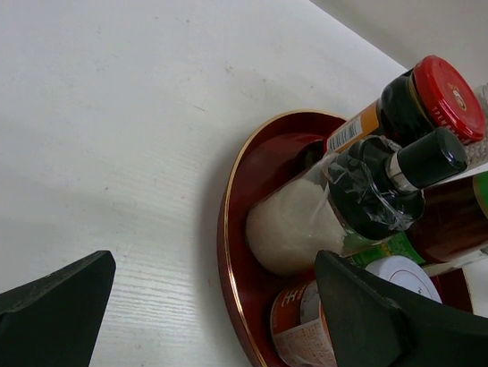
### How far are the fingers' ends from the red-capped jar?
17.2 cm

